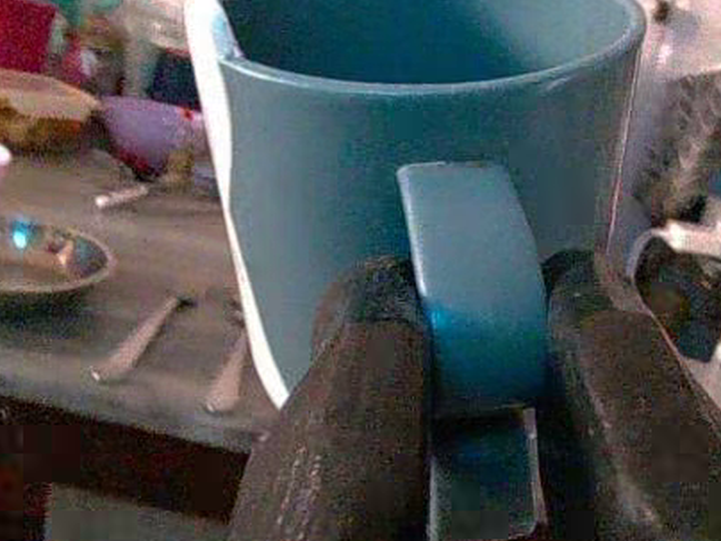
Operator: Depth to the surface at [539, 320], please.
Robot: Roughly 8 cm.
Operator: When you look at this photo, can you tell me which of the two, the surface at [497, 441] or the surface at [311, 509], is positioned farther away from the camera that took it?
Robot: The surface at [497, 441].
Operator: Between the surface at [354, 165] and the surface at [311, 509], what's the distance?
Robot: Roughly 5 cm.
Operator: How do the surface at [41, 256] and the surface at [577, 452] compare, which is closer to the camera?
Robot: The surface at [577, 452].
